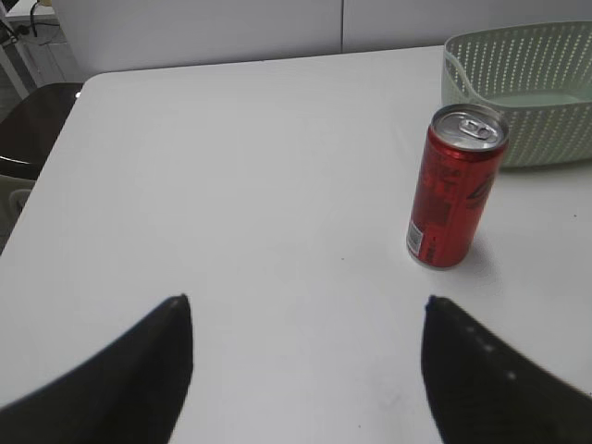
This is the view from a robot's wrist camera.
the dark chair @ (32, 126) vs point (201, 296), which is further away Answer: the dark chair @ (32, 126)
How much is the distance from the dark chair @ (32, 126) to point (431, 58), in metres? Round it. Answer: 0.87m
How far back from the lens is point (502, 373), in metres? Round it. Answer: 0.08m
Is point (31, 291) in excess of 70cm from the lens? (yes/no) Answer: no
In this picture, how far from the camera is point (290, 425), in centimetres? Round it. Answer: 31cm
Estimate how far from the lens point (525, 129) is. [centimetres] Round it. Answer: 44cm
